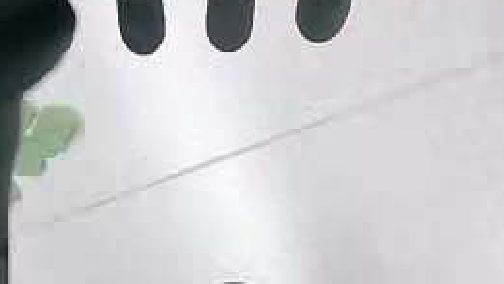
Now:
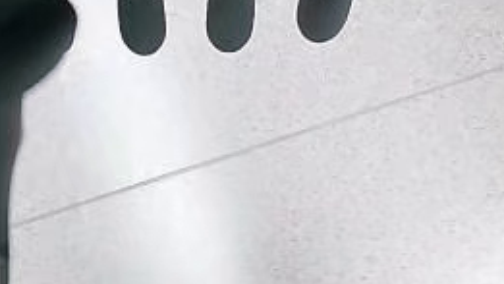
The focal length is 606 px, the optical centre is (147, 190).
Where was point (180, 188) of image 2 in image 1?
[234, 171]
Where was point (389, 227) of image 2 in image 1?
[449, 200]
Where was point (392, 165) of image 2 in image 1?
[451, 138]
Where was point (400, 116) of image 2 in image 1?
[457, 89]
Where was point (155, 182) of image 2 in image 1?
[210, 167]
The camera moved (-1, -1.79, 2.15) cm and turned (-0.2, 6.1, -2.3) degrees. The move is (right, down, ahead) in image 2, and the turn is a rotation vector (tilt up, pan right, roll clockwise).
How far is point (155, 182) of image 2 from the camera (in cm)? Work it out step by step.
Match in image 1: (210, 167)
Lens distortion: small
With the camera's turn undone = (210, 167) rotated by (0.2, -6.1, 2.3) degrees = (146, 166)
Parallax in y = 166 - 182 = -16 px
Pixels from centre = 166 - 190 = -24 px
Depth = (focal length * move down - pixels from centre * move ahead) / parallax = (606 * (-1.79) - (-24) * 2.15) / (-16) = (-1084.74 - (-51.6)) / (-16) = -1033.14 / (-16) = 64.6 cm
